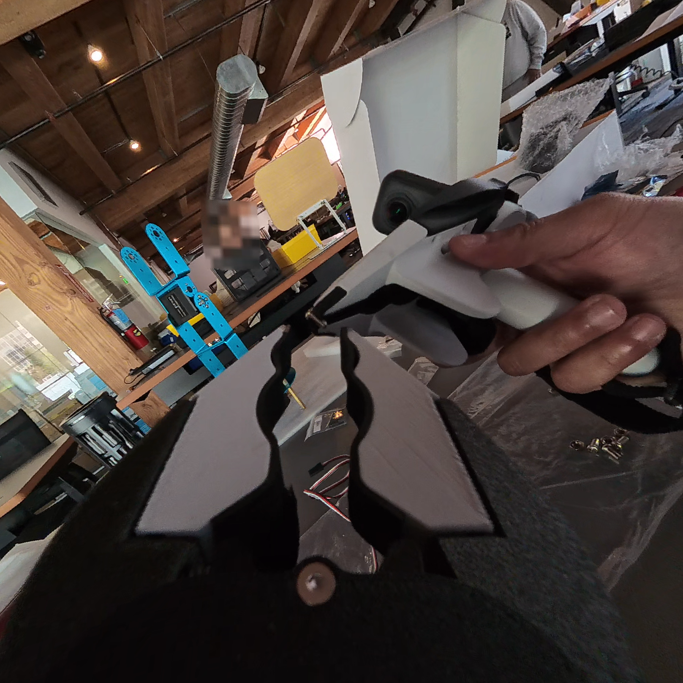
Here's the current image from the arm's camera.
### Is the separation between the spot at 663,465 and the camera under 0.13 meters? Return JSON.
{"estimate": false}

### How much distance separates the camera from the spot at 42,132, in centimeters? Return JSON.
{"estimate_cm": 408.4}

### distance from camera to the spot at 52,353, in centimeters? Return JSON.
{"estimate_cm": 350.7}

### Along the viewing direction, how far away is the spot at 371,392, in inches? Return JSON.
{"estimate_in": 3.9}

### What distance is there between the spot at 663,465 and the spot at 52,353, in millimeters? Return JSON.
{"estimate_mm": 4704}

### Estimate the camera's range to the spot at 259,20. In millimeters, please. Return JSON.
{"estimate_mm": 4845}

